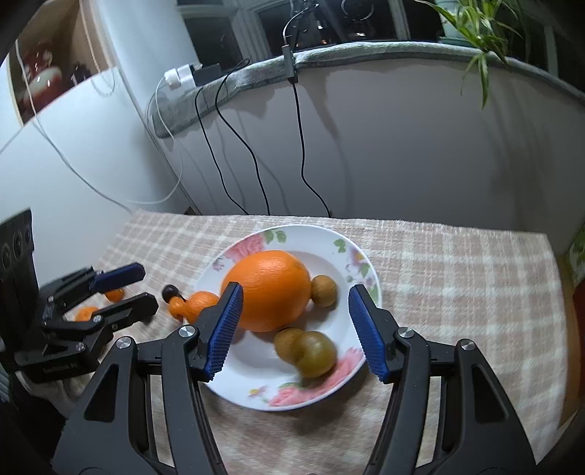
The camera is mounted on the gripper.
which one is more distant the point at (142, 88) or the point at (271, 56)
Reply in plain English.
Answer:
The point at (271, 56) is the farther one.
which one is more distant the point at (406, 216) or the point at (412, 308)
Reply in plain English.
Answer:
The point at (406, 216) is the farther one.
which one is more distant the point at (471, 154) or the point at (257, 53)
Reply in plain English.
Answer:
The point at (257, 53) is the farther one.
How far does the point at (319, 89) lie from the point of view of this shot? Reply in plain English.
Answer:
31.1 centimeters.
